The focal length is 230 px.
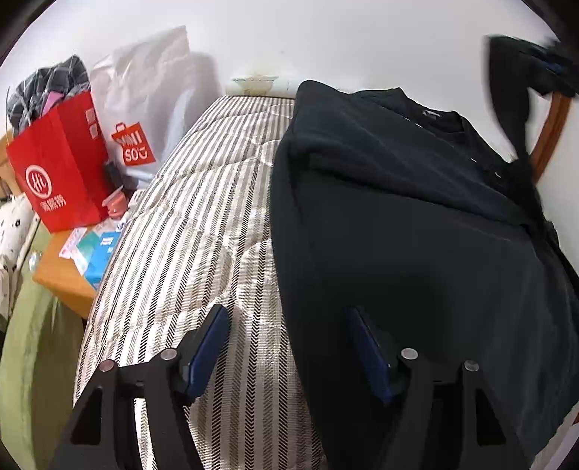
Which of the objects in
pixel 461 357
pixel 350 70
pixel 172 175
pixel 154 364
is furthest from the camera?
pixel 350 70

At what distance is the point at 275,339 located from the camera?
10.6cm

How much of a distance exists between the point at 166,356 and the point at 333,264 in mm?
104

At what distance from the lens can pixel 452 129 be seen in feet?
1.157

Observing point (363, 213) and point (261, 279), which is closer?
point (261, 279)

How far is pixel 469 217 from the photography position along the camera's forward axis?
18.4 cm

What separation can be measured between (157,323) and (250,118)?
282mm

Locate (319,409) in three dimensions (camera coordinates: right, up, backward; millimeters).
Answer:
(14, -77, -80)

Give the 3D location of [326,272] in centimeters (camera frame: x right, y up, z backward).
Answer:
(2.2, -2.2, -13.2)

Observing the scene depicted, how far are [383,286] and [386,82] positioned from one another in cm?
44.5

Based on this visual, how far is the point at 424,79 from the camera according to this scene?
34.0 cm

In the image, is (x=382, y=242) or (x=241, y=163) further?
(x=241, y=163)

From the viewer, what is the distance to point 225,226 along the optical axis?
15.6cm

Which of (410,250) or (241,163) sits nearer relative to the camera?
(410,250)

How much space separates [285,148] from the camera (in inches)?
7.34

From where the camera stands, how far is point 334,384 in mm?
88

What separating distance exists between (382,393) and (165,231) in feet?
0.527

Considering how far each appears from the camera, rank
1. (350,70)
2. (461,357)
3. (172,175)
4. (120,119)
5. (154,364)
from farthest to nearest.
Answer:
(350,70)
(120,119)
(172,175)
(461,357)
(154,364)

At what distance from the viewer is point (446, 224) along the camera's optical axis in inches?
6.74

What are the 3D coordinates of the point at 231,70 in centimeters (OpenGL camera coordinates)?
(-11.7, 33.7, -36.9)

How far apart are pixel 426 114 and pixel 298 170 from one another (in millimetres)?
368

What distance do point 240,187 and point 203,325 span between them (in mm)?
121

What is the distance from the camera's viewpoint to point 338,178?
19.2 cm
